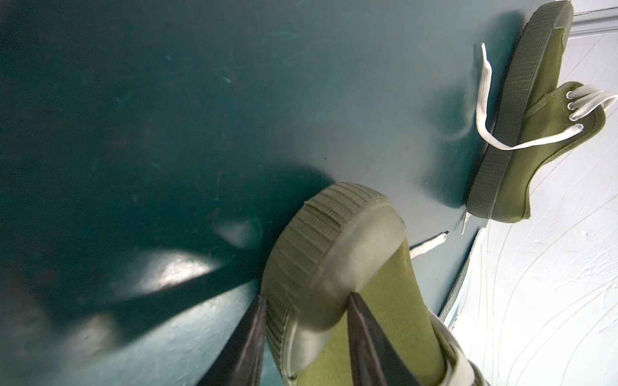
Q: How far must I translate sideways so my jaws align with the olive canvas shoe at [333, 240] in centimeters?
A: 1.0 centimetres right
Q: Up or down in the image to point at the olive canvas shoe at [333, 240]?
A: up
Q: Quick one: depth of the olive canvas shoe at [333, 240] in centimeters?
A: 8.2 centimetres
